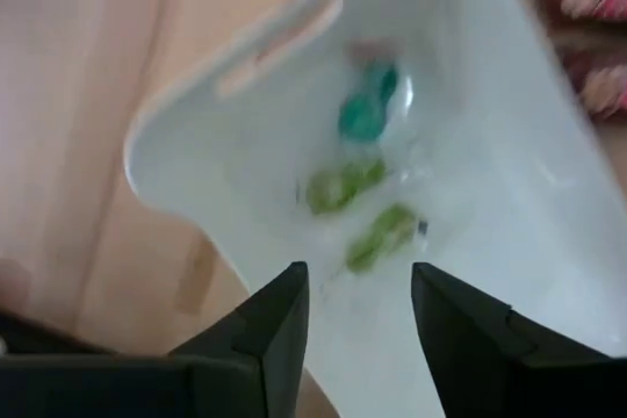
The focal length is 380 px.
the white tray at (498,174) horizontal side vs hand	right
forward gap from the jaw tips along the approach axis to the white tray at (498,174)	10 centimetres
